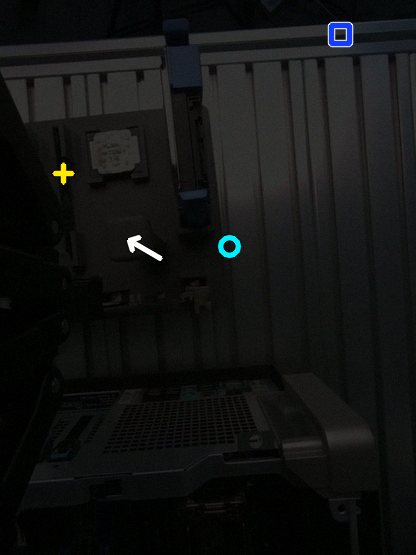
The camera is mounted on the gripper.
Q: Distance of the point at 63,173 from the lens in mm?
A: Approx. 350 millimeters
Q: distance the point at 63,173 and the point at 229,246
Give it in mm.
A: Approx. 189 millimeters
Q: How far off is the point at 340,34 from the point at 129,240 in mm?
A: Approx. 344 millimeters
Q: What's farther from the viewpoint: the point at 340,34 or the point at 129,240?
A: The point at 340,34
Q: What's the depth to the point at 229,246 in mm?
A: Approx. 374 millimeters
